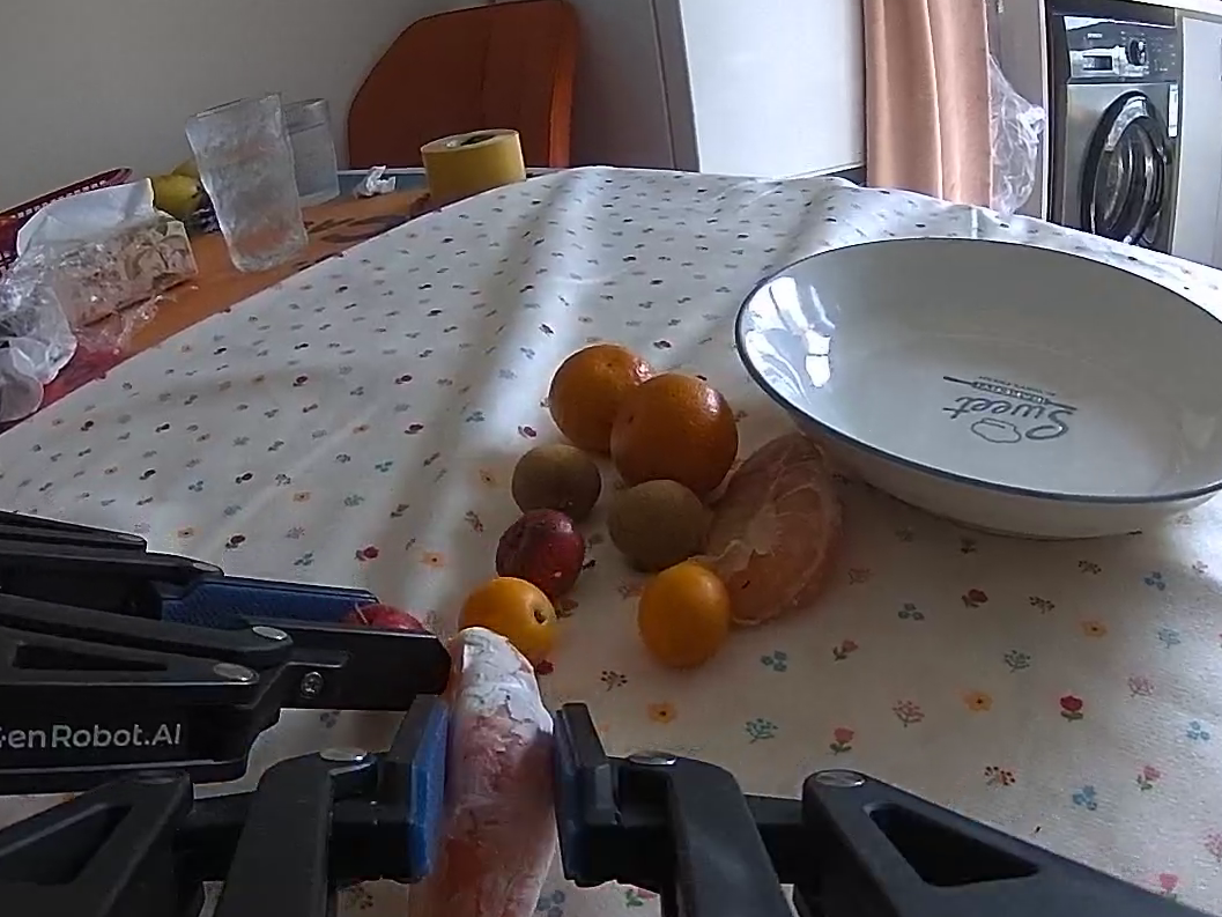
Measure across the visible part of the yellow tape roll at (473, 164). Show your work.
Real size ≈ 7.9 cm
Opposite edges: (425, 175), (522, 151)
Apparent size = √((522 − 425)² + (175 − 151)²) = 100 px
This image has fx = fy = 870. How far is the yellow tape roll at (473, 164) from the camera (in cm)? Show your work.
Distance from the camera = focal length × real size / apparent size = 870 × 7.9 / 100 = 68.7 cm
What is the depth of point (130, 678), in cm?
12.1
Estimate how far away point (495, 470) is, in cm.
30.7
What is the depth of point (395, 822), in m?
0.088
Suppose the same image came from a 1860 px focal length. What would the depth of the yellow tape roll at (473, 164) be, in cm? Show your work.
Distance from the camera = focal length × real size / apparent size = 1860 × 7.9 / 100 = 146.9 cm
